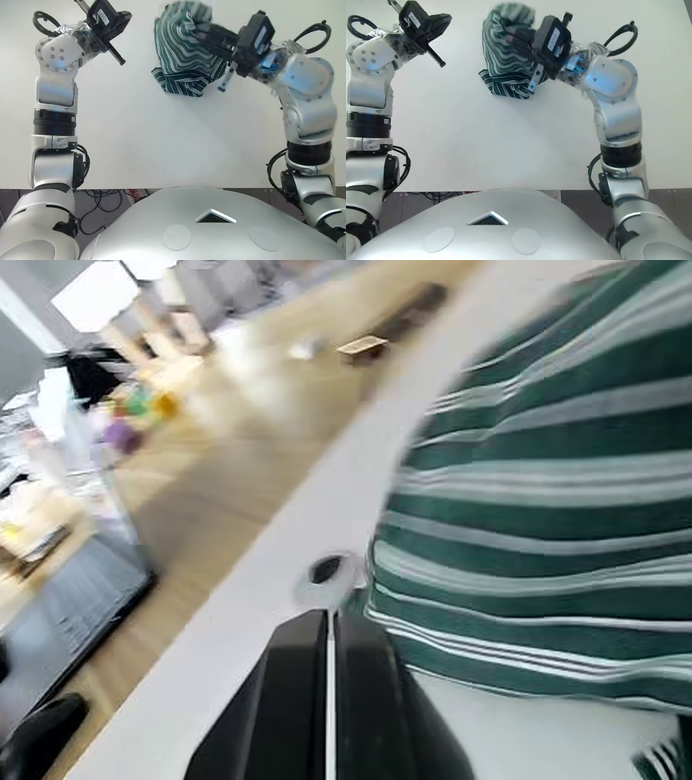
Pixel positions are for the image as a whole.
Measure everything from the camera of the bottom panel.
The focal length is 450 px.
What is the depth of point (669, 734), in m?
0.17
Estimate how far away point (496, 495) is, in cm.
14.7
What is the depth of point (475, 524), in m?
0.16
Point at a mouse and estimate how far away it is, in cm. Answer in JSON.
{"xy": [38, 741], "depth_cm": 40.9}
